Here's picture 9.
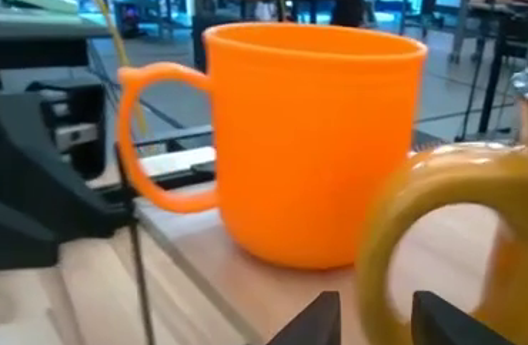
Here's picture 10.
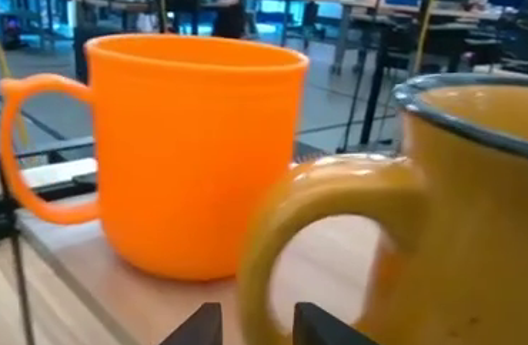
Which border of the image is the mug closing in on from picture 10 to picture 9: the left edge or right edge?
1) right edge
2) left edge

1

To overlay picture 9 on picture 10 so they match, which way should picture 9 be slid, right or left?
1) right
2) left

2

